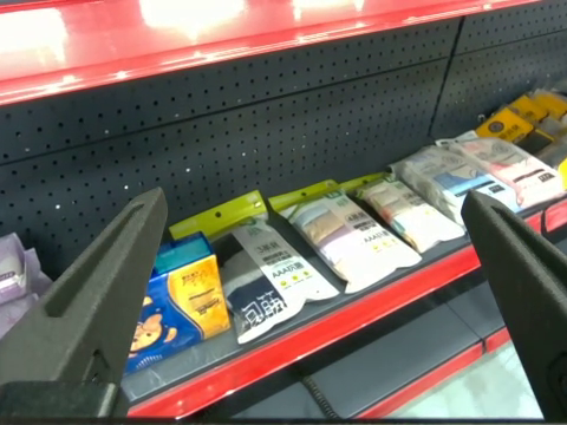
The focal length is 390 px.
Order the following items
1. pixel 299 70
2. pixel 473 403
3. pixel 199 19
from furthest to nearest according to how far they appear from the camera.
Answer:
1. pixel 473 403
2. pixel 299 70
3. pixel 199 19

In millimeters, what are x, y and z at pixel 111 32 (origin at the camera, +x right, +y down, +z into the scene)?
(-87, -91, 197)

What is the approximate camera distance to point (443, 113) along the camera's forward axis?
828 mm

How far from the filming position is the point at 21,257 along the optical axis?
0.53 meters

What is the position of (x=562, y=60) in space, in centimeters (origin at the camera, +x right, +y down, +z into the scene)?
(66.6, -36.1, 90.5)

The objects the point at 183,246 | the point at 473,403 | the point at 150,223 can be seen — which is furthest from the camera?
the point at 473,403

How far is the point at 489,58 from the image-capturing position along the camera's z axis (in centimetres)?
78.9

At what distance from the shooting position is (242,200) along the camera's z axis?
67.6 centimetres

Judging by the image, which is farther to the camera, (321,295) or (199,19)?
(321,295)

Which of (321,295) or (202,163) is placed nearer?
(321,295)

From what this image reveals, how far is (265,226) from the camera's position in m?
0.64

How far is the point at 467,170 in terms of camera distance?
27.79 inches

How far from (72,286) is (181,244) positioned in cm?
36.7

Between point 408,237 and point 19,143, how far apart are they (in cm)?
57.5

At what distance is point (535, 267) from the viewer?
9.3 centimetres

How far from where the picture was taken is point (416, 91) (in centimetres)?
75.1

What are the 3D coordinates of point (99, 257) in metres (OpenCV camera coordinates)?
(-0.046, 0.012, 0.096)

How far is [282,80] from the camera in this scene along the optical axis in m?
0.61

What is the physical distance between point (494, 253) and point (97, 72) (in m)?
0.20

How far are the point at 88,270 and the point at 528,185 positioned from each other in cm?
77.6

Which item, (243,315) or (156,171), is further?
(156,171)

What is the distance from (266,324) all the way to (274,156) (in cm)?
30.5

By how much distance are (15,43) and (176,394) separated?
0.42 m
